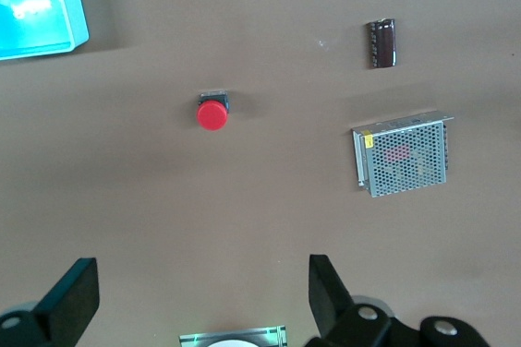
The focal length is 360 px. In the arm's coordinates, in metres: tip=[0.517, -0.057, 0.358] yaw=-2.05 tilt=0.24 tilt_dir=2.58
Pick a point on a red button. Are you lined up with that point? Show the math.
Red button: at (212, 112)
Going straight down, the gripper lands at: (224, 96)
Gap right in the image ≈ -0.016 m
Gap up in the image ≈ -0.009 m
Image right, in the arm's axes = (cos(yaw), sin(yaw)) = (cos(-2.05), sin(-2.05)) = (-0.461, -0.887)
Image up, in the arm's axes = (-sin(yaw), cos(yaw)) = (0.887, -0.461)
Move = gap right * image right + gap up * image up = -0.016 * (-0.461, -0.887) + (-0.009) * (0.887, -0.461) = (-0.001, 0.018) m
Target = tip + move = (0.517, -0.057) + (-0.001, 0.018) = (0.516, -0.039) m
Length of the move = sqrt((-0.001)^2 + 0.018^2) = 0.018 m
Lined up (within 0.02 m)? 0.018 < 0.02, so yes
